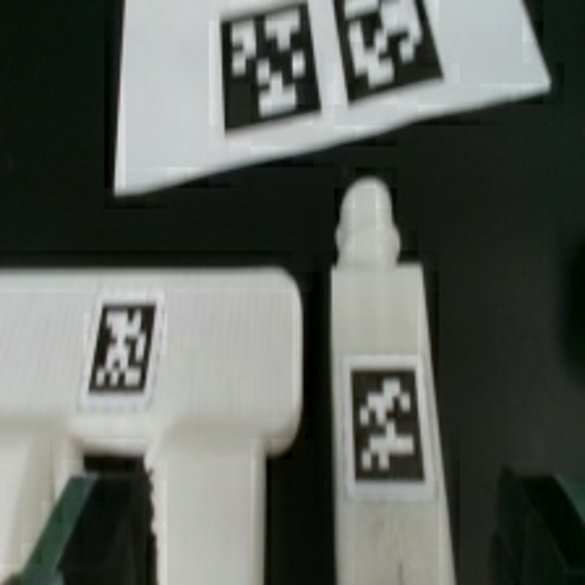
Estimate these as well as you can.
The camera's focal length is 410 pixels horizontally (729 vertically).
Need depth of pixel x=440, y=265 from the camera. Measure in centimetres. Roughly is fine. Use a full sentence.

The camera sees pixel x=440, y=265 at a depth of 17 centimetres.

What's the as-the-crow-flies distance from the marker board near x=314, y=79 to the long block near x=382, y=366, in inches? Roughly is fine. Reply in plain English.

Straight-line distance, the marker board near x=314, y=79 to the long block near x=382, y=366: 4 inches.

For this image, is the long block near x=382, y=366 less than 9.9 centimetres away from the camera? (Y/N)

N

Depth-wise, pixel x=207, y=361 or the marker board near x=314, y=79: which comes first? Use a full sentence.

Of pixel x=207, y=361 and the marker board near x=314, y=79, nearest the camera position is pixel x=207, y=361.

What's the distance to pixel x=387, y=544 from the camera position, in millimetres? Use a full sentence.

Seen from the camera, pixel x=387, y=544 lies at a depth of 113 millimetres.

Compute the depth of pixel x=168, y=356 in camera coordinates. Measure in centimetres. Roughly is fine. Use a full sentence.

Looking through the camera, pixel x=168, y=356 is about 14 centimetres away.

